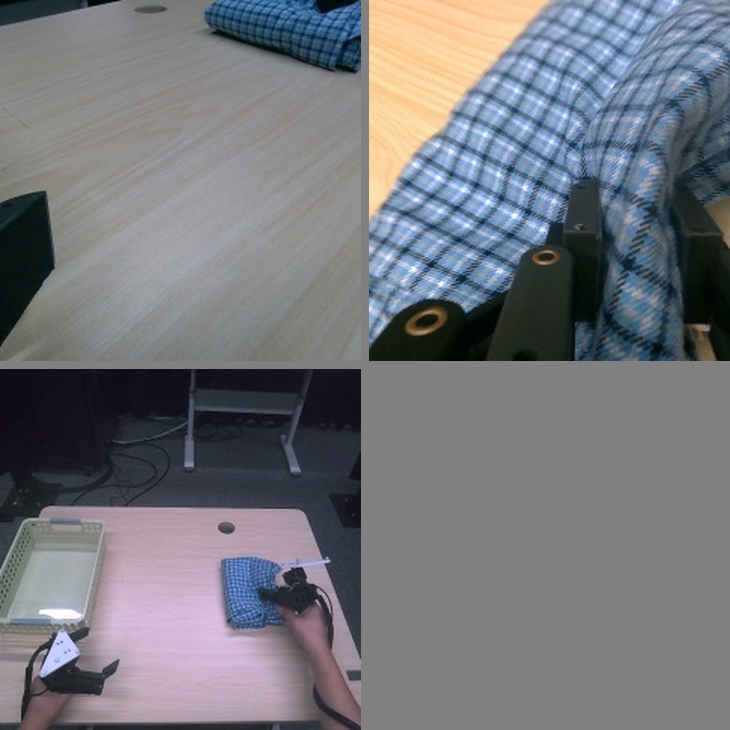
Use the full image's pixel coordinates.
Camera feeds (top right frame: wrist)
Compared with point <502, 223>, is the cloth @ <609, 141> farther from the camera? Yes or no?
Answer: no
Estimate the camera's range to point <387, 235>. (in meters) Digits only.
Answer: 0.144
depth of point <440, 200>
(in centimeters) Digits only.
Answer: 15.2
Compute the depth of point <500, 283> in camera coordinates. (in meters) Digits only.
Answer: 0.113
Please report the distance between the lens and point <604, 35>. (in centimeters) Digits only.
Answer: 17.0
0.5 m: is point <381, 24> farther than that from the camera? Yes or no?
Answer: no
